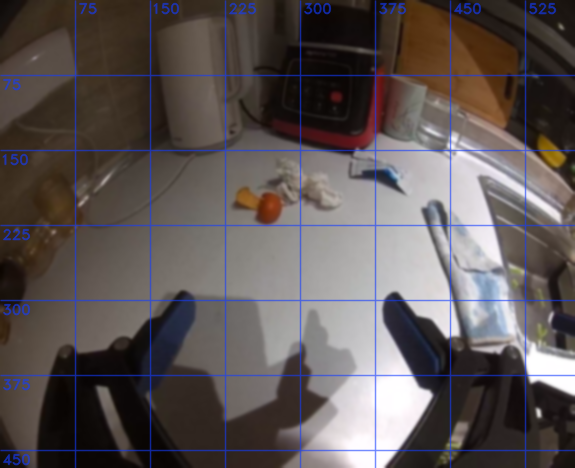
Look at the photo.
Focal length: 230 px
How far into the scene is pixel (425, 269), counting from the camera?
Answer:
9.0 in
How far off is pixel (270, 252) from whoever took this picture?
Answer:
9.7 in
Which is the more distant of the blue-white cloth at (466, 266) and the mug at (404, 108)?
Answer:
the mug
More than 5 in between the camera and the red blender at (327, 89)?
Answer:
yes
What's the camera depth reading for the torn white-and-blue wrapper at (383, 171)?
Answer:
12.5 in
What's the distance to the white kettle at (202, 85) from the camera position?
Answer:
11.8 in
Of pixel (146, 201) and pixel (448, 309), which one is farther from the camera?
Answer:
pixel (146, 201)
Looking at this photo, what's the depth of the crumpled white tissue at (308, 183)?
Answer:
11.2 in
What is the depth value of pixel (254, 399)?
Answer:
5.9 in
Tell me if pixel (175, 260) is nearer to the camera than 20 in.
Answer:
yes
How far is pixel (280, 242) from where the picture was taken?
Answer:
10.0 in
